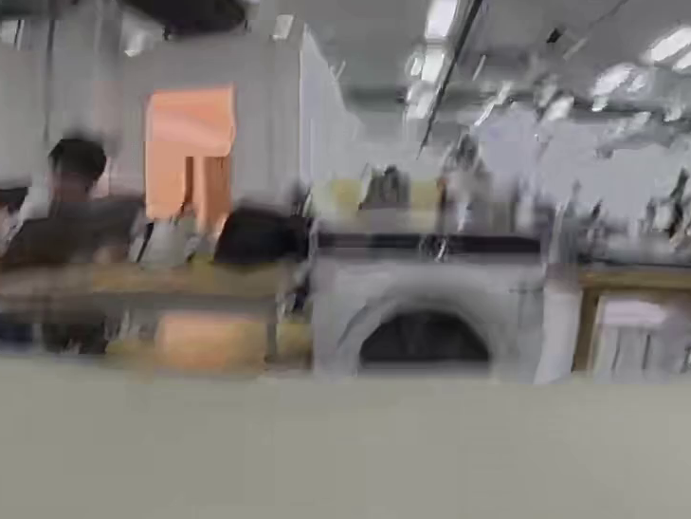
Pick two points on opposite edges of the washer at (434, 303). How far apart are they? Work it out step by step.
True span ≈ 58.4 cm
Opposite edges: (311, 300), (543, 307)
Apparent span = √((543 - 311)² + (307 - 300)²) = 232 px
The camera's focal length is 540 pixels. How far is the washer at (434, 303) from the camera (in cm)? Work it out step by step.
Distance from the camera = focal length · true span / apparent span = 540 · 58.4 / 232 = 135.9 cm
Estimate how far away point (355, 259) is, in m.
1.305
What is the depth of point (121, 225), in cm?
151.7
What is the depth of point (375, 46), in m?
7.569
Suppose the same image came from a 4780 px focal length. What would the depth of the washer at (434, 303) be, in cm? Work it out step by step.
Distance from the camera = focal length · true span / apparent span = 4780 · 58.4 / 232 = 1203.2 cm
